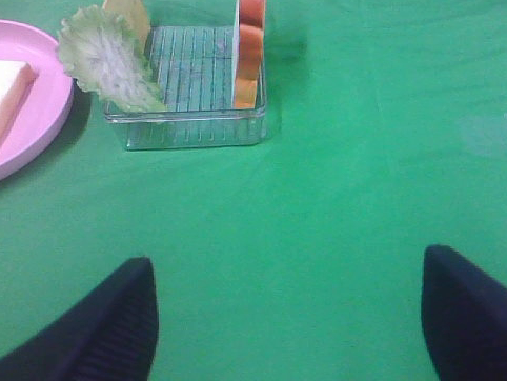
- Would shifting the gripper to the left, as the camera sees it, shrink its sideways misalignment with the lettuce leaf at (104, 55)?
1: no
2: yes
- 2: yes
- Starting above the lettuce leaf at (104, 55), does the gripper need to move left in the image to reach the upright bread slice at (250, 13)?
1: no
2: yes
- 1: no
